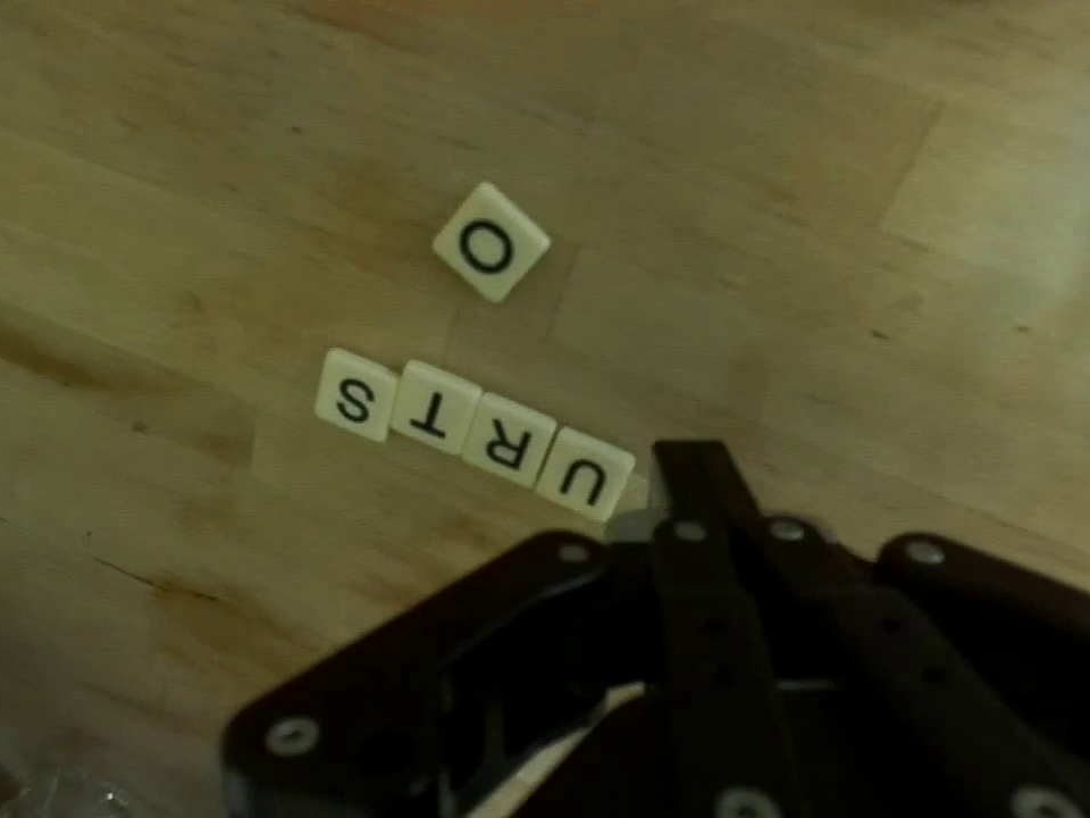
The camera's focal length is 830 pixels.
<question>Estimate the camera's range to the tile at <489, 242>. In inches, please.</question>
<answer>6.7</answer>
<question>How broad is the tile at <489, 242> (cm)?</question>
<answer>1.9</answer>
